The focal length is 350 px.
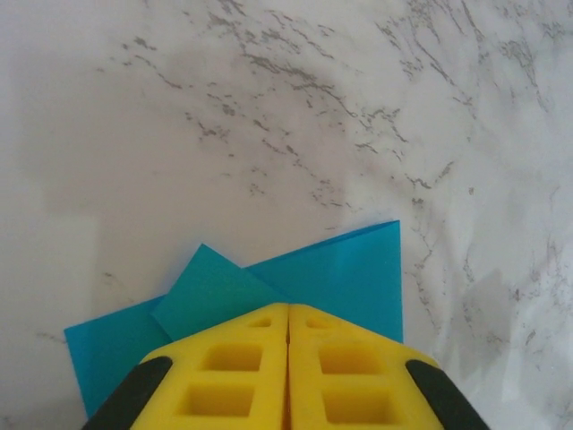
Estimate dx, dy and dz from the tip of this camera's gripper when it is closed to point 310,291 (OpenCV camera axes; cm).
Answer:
(0.6, -0.8, 0.4)

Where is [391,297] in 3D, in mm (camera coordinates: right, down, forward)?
(37, 29, 122)

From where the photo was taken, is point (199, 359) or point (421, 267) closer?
point (199, 359)

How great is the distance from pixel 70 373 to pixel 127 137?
0.047m

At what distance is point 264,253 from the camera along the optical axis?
9.1 cm

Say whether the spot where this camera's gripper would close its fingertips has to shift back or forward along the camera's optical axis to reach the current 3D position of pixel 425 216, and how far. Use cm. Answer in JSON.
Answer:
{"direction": "forward", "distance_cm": 3.7}

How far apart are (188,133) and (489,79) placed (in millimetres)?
138

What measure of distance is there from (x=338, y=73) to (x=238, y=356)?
7.8cm

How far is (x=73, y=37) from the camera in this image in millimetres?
61

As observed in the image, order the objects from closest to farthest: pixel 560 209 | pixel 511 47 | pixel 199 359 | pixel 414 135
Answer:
1. pixel 199 359
2. pixel 414 135
3. pixel 511 47
4. pixel 560 209

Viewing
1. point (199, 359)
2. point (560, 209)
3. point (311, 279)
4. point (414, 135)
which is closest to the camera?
point (199, 359)

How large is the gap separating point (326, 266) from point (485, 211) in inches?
3.98

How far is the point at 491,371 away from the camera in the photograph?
7.29 inches

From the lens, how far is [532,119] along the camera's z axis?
0.593ft

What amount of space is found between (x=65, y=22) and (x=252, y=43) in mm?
38

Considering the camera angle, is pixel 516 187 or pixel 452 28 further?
pixel 516 187

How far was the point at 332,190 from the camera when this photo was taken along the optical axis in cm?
10.2

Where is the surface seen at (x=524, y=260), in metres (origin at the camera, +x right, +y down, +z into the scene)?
(0.134, 0.026, 0.195)

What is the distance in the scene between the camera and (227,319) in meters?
0.084

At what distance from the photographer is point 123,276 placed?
0.071m

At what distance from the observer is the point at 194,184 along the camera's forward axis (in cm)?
7.8

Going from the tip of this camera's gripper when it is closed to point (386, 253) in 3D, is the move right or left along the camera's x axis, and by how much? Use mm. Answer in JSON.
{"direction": "right", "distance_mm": 33}

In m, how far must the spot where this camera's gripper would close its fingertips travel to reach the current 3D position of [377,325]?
0.039

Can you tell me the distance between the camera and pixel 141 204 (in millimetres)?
71

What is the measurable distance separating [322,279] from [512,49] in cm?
14.5

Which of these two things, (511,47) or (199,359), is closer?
(199,359)

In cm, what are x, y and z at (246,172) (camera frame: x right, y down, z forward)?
(-0.9, -1.0, 8.5)
